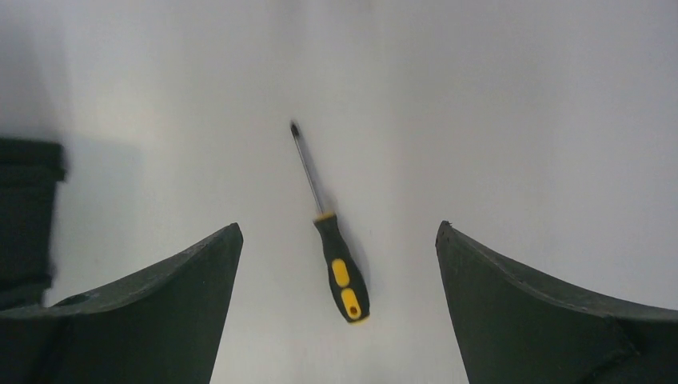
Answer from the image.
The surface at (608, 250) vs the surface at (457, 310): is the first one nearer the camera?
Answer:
No.
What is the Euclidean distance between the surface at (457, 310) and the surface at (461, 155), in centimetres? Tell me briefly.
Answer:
My estimate is 16.2 cm.
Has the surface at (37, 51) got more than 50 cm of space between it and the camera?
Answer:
No.
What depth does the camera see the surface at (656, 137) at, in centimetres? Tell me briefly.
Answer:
About 25.1 cm.
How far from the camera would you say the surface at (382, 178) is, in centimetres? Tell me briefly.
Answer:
That's 26.4 cm.
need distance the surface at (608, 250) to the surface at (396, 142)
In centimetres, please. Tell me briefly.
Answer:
~18.0 cm
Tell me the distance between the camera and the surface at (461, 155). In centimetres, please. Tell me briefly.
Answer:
About 26.0 cm.
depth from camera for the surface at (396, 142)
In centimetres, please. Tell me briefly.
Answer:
It's roughly 26.2 cm from the lens.
